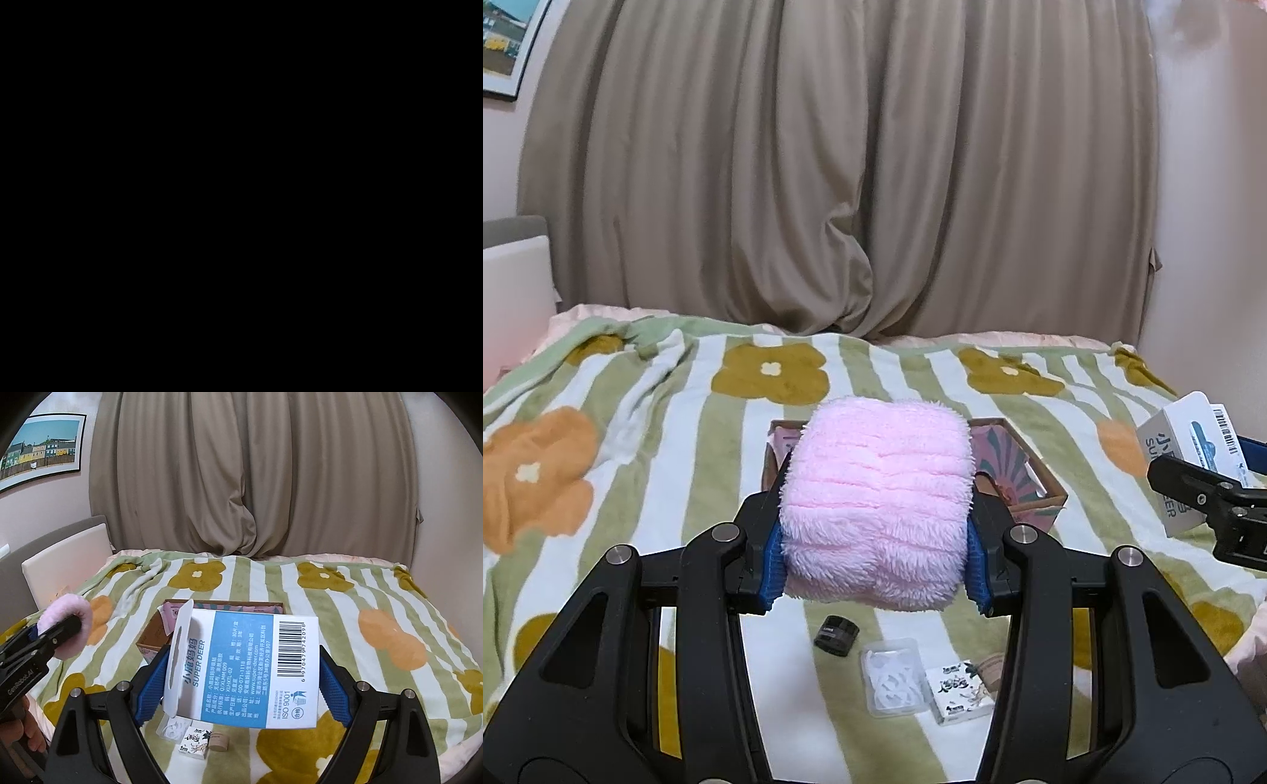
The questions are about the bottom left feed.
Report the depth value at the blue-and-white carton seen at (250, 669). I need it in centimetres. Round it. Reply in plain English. Along the camera's viewing axis, the blue-and-white carton seen at (250, 669) is 9 centimetres out.
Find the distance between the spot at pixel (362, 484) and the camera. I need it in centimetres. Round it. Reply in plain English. The spot at pixel (362, 484) is at a depth of 75 centimetres.
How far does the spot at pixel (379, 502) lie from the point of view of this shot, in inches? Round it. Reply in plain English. From the viewpoint of this photo, the spot at pixel (379, 502) is 30 inches away.
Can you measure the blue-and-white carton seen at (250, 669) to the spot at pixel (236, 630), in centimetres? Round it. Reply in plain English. The distance from the blue-and-white carton seen at (250, 669) to the spot at pixel (236, 630) is 2 centimetres.
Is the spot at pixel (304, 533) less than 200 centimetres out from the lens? yes
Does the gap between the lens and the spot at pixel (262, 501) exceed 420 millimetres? yes
